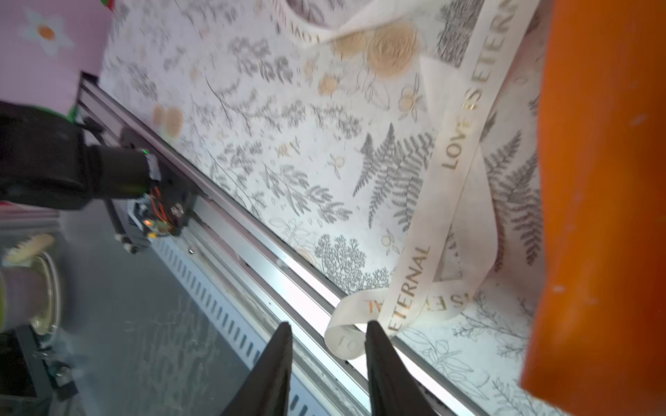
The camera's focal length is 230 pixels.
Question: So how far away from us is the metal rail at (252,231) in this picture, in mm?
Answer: About 252 mm.

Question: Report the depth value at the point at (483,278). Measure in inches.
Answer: Around 6.1 in.

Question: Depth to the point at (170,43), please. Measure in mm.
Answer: I'd estimate 320 mm.

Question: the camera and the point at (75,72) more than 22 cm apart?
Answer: Yes.

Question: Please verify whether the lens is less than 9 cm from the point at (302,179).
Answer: No.

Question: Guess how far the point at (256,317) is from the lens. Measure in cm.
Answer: The depth is 24.6 cm.

